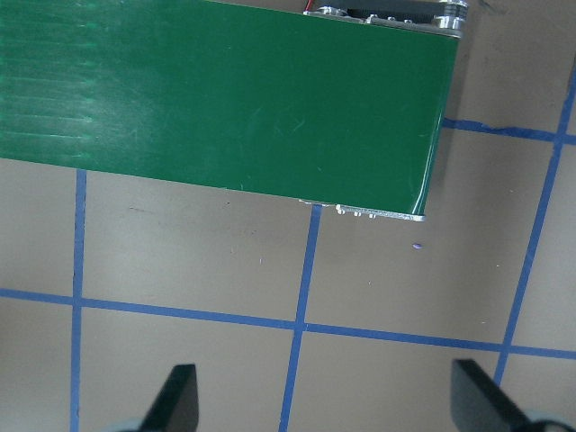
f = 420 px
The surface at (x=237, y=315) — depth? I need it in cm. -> 46.2
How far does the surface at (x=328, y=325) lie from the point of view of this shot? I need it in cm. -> 46.7
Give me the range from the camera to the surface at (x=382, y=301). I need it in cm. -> 46.1
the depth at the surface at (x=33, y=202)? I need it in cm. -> 43.1
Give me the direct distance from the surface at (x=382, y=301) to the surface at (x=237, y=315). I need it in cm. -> 16.1
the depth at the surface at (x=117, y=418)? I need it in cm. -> 48.9
